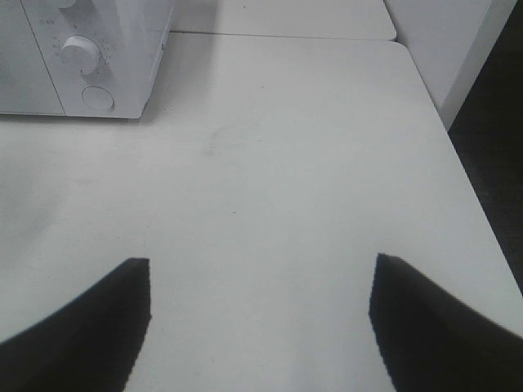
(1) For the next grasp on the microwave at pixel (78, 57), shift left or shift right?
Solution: Left.
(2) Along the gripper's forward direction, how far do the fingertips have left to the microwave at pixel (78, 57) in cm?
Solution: Approx. 35.1cm.
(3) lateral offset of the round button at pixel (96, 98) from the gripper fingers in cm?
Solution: Left by 18.8cm.
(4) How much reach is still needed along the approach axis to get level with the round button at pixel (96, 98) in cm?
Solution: Approx. 39.5cm.
